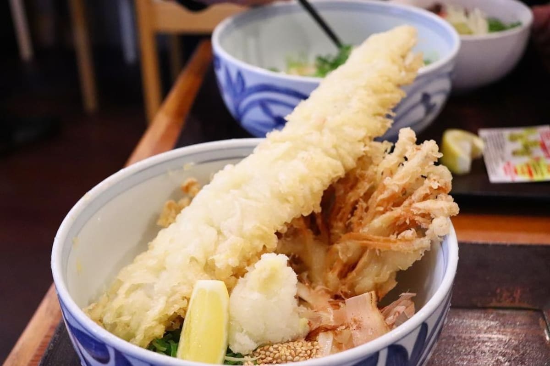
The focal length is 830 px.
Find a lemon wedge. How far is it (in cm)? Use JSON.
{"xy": [460, 150], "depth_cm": 51.5}
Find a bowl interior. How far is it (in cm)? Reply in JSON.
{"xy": [140, 208], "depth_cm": 40.7}
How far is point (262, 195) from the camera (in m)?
0.37
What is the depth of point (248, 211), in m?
0.37
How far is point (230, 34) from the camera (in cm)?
59.1
